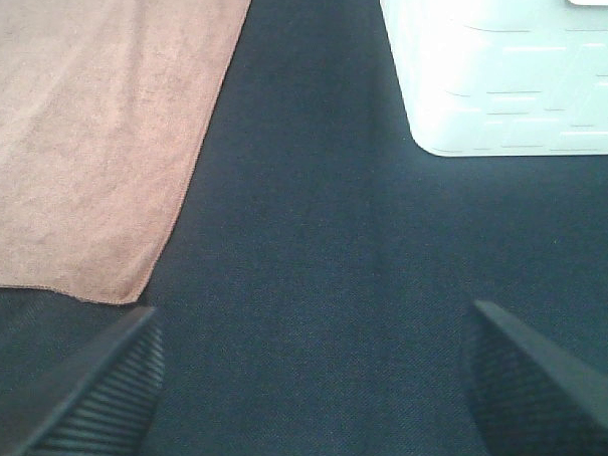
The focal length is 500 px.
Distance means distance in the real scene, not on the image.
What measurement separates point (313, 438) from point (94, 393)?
253 millimetres

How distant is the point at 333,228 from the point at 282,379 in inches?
5.09

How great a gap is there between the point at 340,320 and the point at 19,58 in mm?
447

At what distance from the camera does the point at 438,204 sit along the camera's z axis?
42.8cm

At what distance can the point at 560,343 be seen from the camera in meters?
0.35

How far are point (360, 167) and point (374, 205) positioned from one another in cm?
4.6

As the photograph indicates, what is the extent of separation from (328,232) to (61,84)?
32.2 cm

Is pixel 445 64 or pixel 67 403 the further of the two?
pixel 445 64

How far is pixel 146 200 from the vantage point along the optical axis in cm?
42.6

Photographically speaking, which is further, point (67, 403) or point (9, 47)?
point (9, 47)

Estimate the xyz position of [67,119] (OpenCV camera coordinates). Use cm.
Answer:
(-22.6, -10.4, 48.4)

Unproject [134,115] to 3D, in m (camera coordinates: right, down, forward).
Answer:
(-0.165, -0.110, 0.489)

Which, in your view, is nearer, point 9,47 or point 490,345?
point 490,345

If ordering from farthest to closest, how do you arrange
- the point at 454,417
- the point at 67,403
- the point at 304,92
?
the point at 304,92
the point at 454,417
the point at 67,403

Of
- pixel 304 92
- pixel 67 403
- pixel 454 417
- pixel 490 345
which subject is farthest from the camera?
pixel 304 92

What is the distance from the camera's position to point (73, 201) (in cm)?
42.3

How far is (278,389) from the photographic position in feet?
1.09

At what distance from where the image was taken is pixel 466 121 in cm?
42.4

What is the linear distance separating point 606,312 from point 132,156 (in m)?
0.41

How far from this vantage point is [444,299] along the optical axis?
0.37 meters

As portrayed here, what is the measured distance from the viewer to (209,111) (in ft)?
1.62

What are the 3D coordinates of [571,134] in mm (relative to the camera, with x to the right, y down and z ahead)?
(234, -82, 439)

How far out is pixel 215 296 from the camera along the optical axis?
1.217 ft
